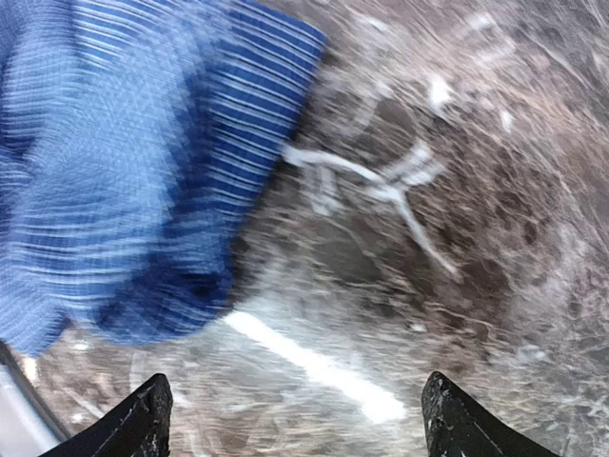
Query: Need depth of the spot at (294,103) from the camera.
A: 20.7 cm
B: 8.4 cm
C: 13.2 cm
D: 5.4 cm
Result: C
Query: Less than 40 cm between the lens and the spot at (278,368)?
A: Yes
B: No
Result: A
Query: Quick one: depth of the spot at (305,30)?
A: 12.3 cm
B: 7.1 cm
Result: A
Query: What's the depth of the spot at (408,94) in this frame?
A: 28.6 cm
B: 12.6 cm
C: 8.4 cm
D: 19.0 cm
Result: B
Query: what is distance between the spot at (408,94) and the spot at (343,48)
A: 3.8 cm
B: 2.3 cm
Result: A
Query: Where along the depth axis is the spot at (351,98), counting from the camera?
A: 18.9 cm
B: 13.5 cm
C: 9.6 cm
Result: B
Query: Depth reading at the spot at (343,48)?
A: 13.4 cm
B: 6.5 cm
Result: A
